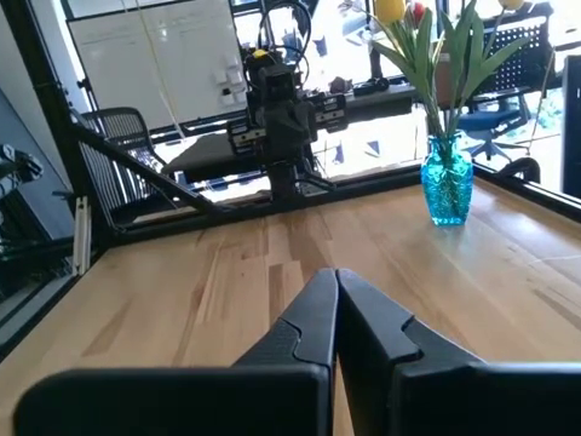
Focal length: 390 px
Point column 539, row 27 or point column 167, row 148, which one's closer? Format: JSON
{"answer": "point column 539, row 27"}

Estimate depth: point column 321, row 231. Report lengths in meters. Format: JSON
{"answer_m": 0.64}

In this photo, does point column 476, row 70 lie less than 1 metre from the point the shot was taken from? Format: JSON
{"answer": true}

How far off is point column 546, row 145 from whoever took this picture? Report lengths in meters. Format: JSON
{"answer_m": 3.26}

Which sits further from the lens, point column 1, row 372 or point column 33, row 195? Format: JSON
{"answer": "point column 33, row 195"}

